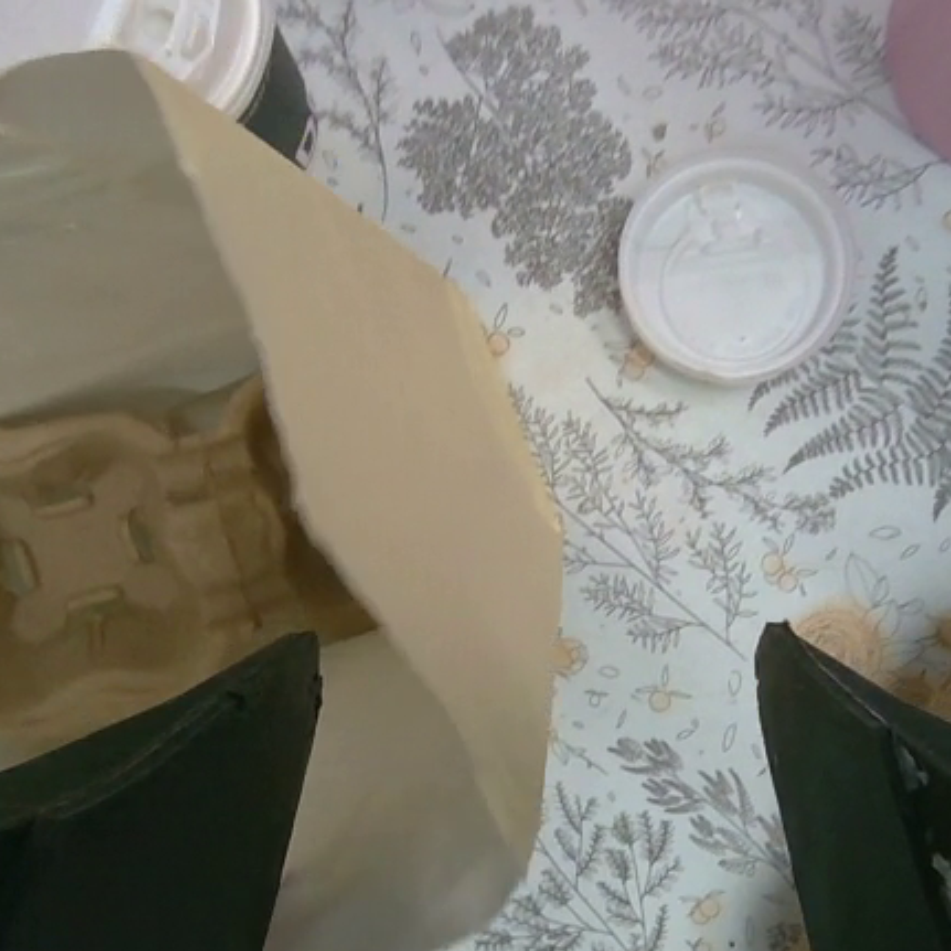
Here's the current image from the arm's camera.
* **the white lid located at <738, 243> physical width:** 91 mm
